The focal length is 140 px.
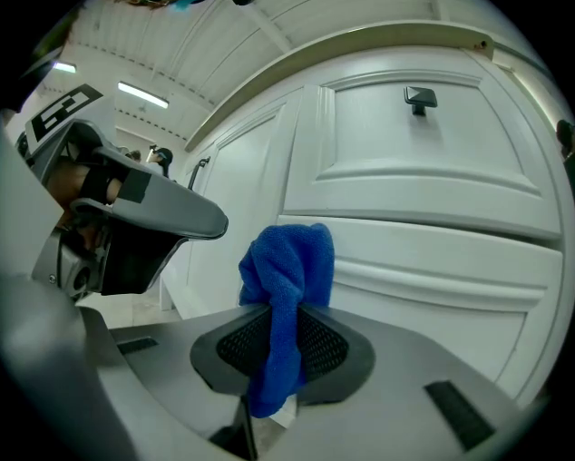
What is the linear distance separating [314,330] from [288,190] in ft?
0.403

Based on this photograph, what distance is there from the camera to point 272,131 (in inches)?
7.24

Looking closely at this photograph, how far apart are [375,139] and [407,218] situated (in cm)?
7.9

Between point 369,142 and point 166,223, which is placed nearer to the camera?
point 166,223

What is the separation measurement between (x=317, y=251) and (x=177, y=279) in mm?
428

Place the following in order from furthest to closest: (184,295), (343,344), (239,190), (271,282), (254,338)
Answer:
(184,295) > (239,190) > (271,282) > (254,338) > (343,344)

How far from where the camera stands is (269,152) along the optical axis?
0.555ft

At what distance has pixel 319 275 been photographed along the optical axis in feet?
0.338

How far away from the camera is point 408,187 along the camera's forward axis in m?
0.078

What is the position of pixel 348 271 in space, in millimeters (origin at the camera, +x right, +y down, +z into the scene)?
(45, 30, 92)

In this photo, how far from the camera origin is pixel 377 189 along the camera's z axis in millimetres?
91

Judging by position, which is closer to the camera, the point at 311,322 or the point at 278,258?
the point at 311,322

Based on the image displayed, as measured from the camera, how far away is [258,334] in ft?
0.244

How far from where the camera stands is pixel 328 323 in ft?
0.219

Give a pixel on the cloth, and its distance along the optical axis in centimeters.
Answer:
(287, 270), 9.8 centimeters

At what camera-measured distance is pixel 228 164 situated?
0.249m

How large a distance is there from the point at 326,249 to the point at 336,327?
57mm

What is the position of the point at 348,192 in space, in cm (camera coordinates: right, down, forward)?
(4.9, -3.0, 10.3)
